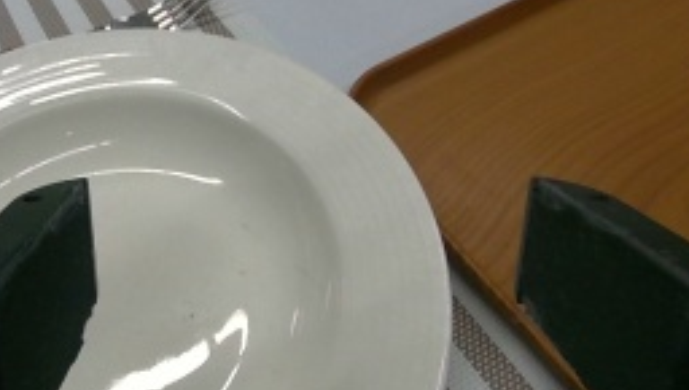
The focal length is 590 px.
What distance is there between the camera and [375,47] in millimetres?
281

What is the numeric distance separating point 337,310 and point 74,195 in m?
0.106

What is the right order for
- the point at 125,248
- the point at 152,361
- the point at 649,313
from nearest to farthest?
the point at 649,313 → the point at 152,361 → the point at 125,248

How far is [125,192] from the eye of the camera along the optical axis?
0.704 ft

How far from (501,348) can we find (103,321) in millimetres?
132

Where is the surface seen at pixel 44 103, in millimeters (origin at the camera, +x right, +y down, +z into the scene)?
(-116, -35, 210)

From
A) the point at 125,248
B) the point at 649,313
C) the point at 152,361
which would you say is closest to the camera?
the point at 649,313

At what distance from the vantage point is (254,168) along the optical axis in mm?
213

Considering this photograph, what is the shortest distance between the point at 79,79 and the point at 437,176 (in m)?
0.146

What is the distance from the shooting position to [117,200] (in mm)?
213

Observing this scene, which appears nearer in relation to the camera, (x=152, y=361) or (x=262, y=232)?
(x=152, y=361)

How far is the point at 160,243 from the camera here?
0.205 m

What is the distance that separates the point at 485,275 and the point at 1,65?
0.195 metres

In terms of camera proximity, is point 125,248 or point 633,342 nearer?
point 633,342

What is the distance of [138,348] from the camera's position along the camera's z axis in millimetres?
184

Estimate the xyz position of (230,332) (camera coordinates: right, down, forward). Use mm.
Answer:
(-37, 44, 188)

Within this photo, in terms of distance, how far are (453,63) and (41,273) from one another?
0.758 feet

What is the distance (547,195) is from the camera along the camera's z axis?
95 mm

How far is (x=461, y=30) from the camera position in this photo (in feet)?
0.894

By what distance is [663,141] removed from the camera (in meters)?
0.255

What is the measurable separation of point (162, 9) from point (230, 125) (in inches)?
4.43

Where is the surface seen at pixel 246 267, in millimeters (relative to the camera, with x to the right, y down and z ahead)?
(-34, 25, 201)

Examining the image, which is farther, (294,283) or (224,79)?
(224,79)
